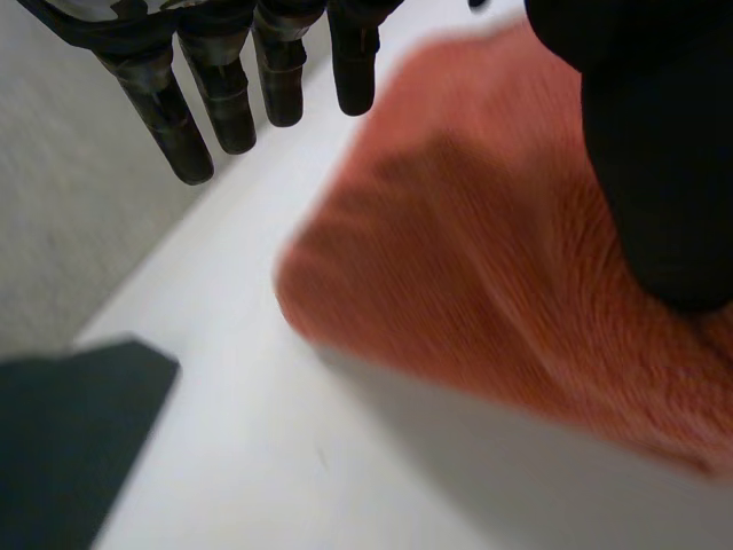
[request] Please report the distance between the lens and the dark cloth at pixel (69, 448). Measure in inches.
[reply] Approximately 10.4 inches.
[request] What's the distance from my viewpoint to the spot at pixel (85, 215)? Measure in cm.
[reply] Approximately 57.0 centimetres.
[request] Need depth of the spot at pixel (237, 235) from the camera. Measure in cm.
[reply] Approximately 43.5 centimetres.
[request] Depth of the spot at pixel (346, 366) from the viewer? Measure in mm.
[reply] Approximately 221 millimetres.
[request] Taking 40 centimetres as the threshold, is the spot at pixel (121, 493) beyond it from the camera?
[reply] Nope.
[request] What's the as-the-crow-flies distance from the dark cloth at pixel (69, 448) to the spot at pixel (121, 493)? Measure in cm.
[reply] Approximately 4.1 centimetres.
